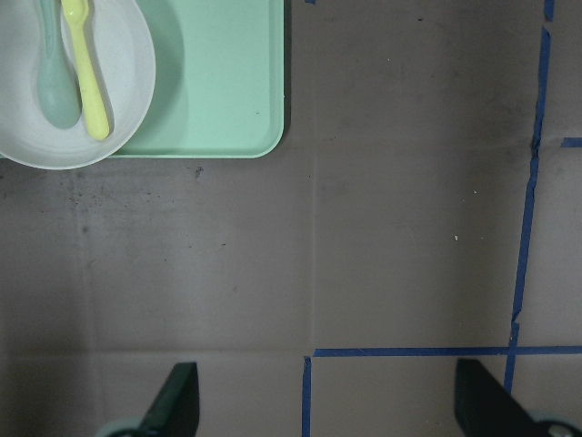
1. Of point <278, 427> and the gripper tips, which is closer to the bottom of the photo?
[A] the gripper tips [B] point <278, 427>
[B] point <278, 427>
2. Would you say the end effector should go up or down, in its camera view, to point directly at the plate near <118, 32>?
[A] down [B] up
[B] up
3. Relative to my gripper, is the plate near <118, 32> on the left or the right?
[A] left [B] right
[A] left
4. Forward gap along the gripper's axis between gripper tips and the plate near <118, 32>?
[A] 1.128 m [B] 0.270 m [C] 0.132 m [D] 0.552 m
[B] 0.270 m
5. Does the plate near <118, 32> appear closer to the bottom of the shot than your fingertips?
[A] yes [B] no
[B] no
